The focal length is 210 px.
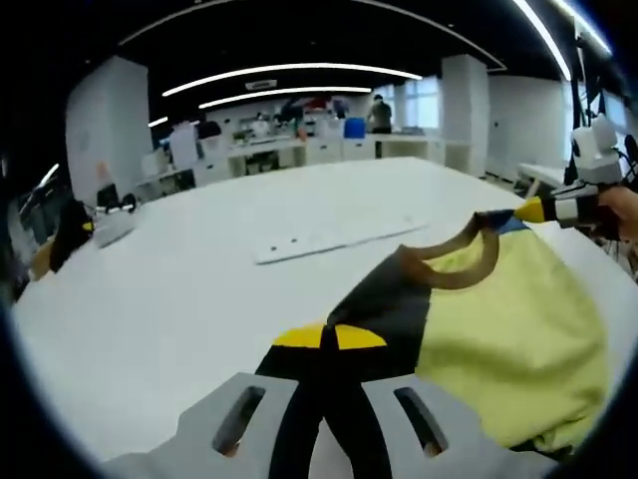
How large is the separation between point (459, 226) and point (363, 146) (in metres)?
2.240

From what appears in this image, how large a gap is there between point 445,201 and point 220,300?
0.484m

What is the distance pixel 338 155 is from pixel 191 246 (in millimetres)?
2196

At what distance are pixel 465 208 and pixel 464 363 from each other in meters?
0.381

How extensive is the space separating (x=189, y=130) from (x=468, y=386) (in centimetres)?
252.0

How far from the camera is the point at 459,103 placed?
2827mm

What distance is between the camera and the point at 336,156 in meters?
2.284

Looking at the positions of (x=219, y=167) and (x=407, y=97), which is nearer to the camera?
(x=219, y=167)

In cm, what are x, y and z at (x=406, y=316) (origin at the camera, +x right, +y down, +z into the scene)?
(6.0, 6.1, 14.4)

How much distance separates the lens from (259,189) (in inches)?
23.83

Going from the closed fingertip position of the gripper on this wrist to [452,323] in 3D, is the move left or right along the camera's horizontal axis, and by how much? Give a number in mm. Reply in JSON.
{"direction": "right", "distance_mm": 104}

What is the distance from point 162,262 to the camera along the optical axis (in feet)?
0.941

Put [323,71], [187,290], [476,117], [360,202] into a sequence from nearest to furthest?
[187,290] < [360,202] < [476,117] < [323,71]

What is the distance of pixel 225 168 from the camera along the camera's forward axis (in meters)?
1.937

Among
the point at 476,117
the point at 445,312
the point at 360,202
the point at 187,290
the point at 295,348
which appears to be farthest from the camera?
the point at 476,117

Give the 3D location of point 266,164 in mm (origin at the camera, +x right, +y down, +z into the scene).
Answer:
(-1286, -1515, 4174)

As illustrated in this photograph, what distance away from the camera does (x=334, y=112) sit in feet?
16.679

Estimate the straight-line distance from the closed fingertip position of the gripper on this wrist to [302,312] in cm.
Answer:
8.3

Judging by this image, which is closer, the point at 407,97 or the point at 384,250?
the point at 384,250

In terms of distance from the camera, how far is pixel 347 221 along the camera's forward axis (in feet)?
1.222

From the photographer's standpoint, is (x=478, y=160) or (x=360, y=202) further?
(x=478, y=160)

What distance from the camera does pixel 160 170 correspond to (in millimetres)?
1791

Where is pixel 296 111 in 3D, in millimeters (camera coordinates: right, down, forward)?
(-823, -3314, 4904)

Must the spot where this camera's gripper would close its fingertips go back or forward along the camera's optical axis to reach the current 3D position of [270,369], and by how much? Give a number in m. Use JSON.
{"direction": "back", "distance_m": 0.058}

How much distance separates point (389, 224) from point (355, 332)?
28.0cm

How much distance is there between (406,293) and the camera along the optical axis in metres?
0.160

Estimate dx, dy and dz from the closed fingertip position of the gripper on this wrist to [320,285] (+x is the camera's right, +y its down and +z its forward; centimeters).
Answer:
(-0.5, 0.6, 10.9)
